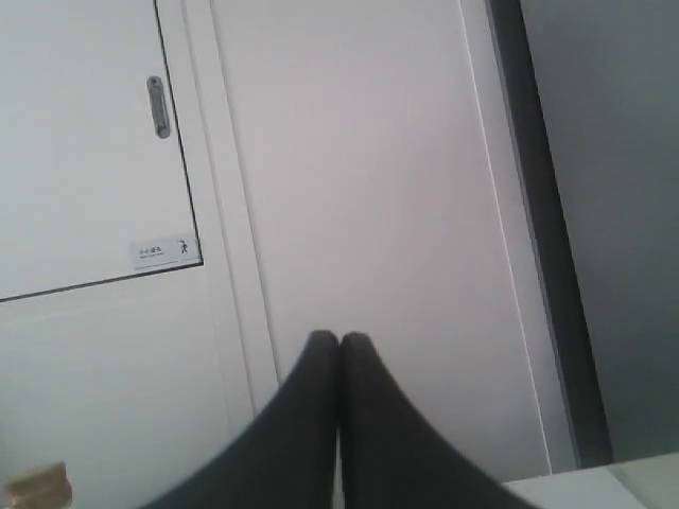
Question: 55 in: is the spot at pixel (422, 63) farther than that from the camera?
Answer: no

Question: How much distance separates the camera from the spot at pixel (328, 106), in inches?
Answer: 36.4

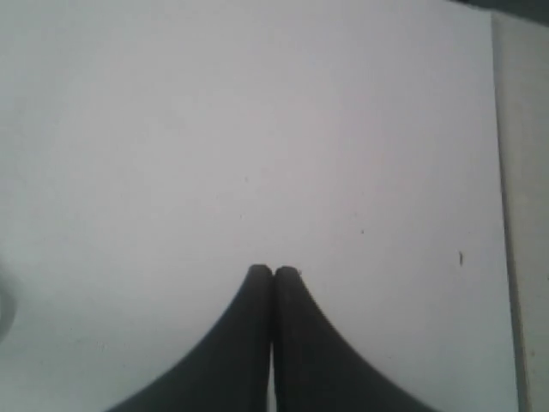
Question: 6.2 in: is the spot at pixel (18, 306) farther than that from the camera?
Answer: yes

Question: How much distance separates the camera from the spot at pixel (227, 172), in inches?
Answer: 16.9

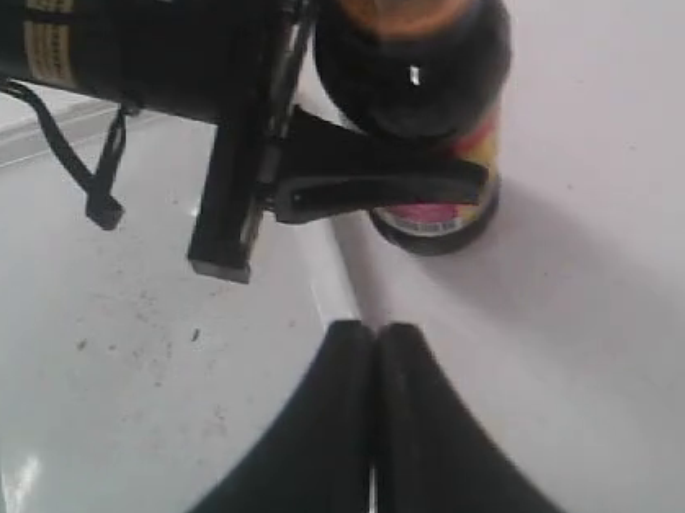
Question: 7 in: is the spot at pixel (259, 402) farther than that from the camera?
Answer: yes

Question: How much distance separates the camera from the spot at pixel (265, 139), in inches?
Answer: 9.7

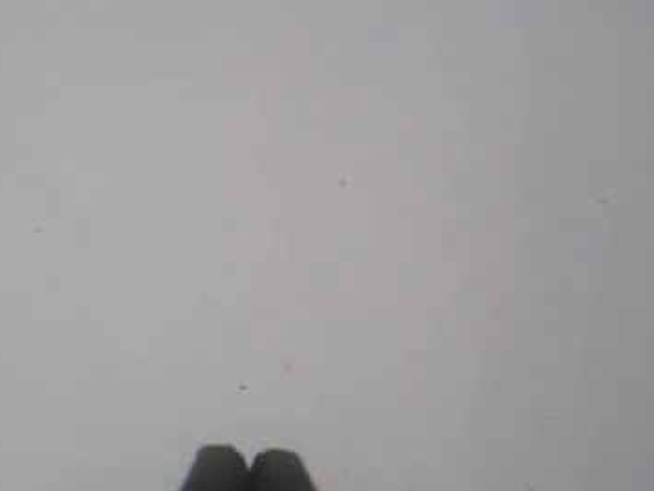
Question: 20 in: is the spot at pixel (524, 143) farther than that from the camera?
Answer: no

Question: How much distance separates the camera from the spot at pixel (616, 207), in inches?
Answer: 15.6

